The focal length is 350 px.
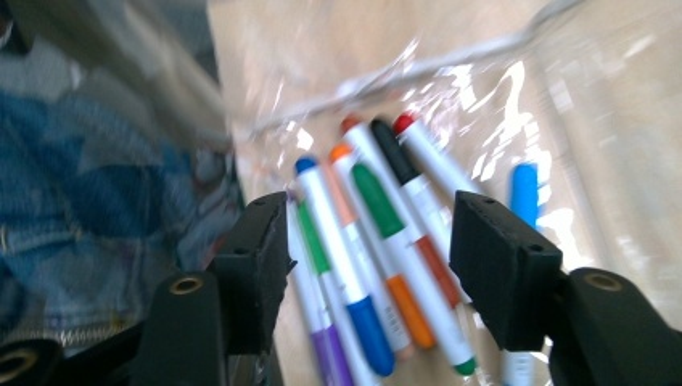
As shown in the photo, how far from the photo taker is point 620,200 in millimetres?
220

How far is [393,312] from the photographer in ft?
0.677

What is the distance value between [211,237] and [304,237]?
0.078 m

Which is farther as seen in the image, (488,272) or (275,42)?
(275,42)

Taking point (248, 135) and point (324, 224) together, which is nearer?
point (324, 224)

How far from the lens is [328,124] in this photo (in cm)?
23.7

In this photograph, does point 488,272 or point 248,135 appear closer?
point 488,272

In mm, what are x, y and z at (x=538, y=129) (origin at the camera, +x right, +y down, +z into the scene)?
(130, -42, 228)

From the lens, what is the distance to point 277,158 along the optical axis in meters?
0.236

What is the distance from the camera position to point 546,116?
229 mm

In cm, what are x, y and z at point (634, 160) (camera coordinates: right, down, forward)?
(18.8, -2.1, 22.2)

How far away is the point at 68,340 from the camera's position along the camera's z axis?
16.1 centimetres

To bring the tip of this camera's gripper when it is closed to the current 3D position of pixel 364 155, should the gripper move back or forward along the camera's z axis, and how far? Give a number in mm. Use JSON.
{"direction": "forward", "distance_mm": 108}

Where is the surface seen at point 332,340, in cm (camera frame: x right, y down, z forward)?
(-0.5, 8.8, 20.8)

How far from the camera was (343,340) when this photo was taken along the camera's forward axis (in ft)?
0.685

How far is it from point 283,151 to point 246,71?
6.4cm

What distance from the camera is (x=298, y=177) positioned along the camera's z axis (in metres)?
0.229

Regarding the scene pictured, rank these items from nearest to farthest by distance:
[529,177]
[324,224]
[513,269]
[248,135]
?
1. [513,269]
2. [529,177]
3. [324,224]
4. [248,135]

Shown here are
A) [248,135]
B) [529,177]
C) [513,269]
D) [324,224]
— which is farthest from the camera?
[248,135]

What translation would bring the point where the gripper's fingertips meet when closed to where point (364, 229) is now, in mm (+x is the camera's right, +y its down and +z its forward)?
(6, 16, 103)

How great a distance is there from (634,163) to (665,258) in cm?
6.1

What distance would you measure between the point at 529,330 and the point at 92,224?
0.225 metres

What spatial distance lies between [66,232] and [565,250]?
0.290 m

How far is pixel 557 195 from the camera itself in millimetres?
222

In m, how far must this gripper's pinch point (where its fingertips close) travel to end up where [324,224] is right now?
0.107

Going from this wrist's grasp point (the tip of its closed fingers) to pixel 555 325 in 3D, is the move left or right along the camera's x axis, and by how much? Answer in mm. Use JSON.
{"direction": "right", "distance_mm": 35}
